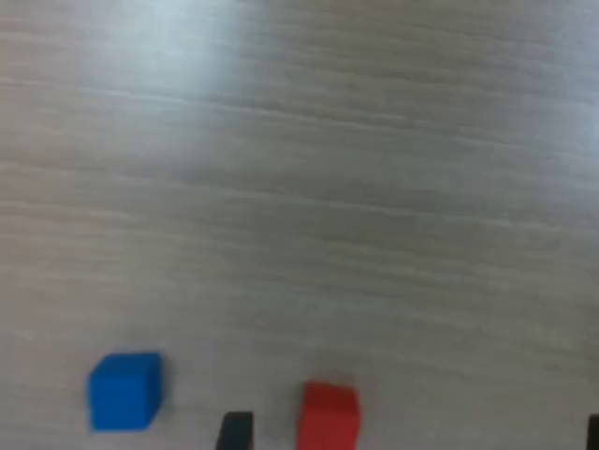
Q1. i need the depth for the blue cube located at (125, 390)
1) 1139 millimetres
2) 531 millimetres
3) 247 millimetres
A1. 3)

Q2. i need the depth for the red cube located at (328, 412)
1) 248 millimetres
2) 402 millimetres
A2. 1)

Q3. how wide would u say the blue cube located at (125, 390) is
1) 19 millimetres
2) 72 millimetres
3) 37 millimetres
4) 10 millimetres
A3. 3)

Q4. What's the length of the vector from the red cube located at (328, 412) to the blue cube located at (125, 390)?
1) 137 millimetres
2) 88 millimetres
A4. 2)

